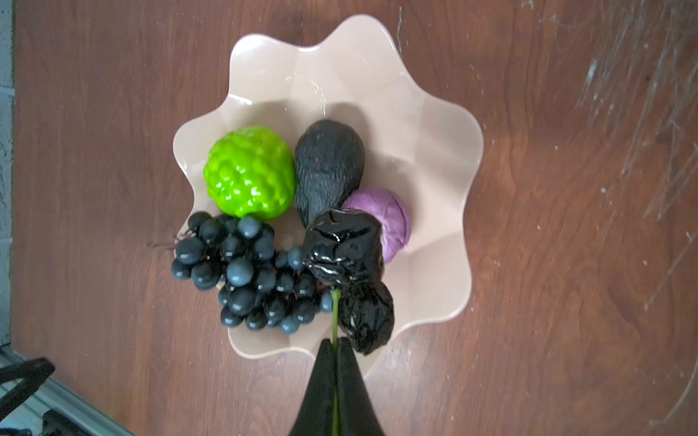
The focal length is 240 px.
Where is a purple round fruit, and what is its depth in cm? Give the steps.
Position in the image: (394, 222)
Opposite edges: (360, 189), (404, 246)
Size in the image = √((404 − 360)² + (246 − 189)²) = 72 px
Physical size ≈ 4.9 cm
Distance = focal length × physical size ÷ size in the image = 240 × 4.9 ÷ 72 = 16.3 cm
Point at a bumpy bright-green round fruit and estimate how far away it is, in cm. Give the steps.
Position in the image: (249, 177)
Opposite edges: (205, 180), (294, 168)
Size in the image = √((294 − 205)² + (180 − 168)²) = 90 px
Physical size ≈ 6.7 cm
Distance = focal length × physical size ÷ size in the image = 240 × 6.7 ÷ 90 = 17.9 cm
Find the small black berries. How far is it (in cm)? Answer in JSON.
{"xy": [305, 309], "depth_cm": 19.5}
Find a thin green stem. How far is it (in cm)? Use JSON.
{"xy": [335, 309], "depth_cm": 10.5}
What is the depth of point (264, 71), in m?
0.198
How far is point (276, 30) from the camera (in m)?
0.255
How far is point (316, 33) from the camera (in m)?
0.242
